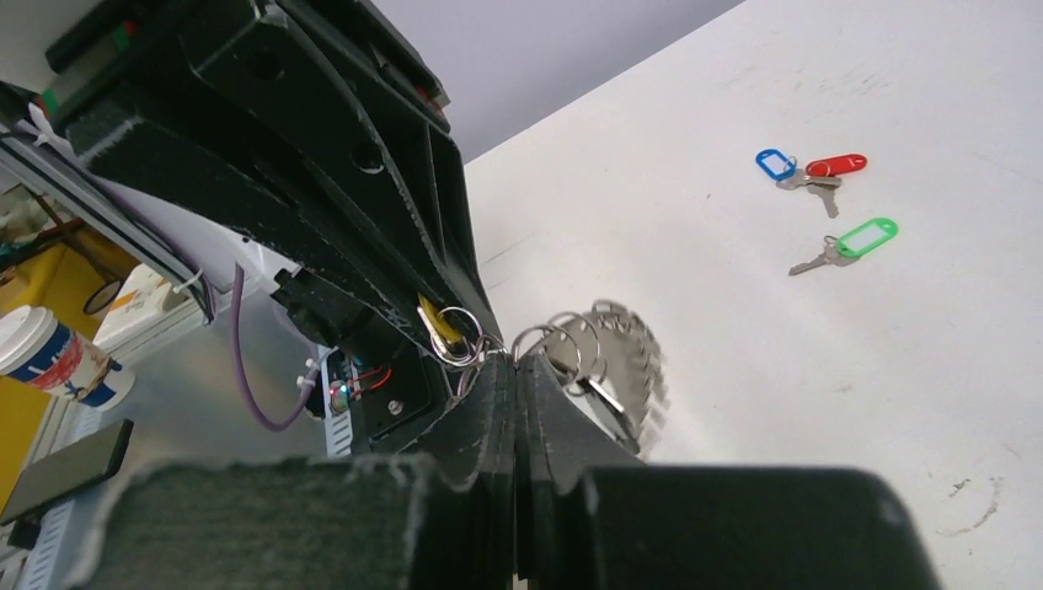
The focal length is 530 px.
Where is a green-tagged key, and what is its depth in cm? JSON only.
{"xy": [878, 230], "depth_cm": 41.5}
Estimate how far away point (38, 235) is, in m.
2.364
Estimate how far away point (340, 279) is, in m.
0.160
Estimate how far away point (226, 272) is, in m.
0.758
